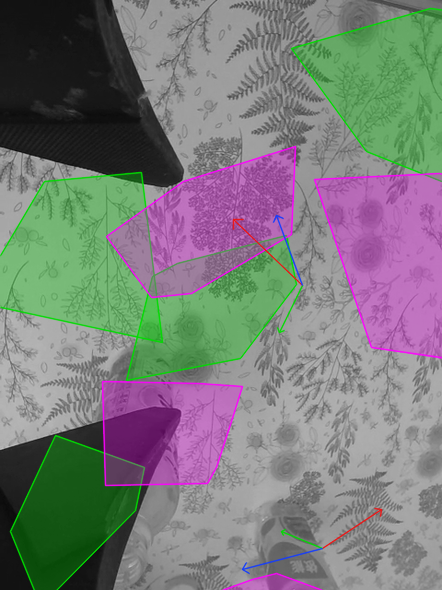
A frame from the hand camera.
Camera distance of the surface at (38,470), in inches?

3.7 in

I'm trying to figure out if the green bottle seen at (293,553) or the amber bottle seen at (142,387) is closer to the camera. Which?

The amber bottle

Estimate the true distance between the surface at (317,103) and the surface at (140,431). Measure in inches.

13.3 in

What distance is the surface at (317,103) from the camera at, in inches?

13.4 in

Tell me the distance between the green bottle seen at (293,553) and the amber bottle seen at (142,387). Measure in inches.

9.8 in

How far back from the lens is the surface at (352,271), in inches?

15.1 in

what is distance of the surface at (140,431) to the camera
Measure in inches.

4.7 in

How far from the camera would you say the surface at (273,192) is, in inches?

13.9 in

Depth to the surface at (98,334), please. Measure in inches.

14.0 in

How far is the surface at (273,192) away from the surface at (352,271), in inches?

4.8 in

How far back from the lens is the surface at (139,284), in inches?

13.8 in

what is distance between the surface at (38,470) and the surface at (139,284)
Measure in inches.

10.4 in

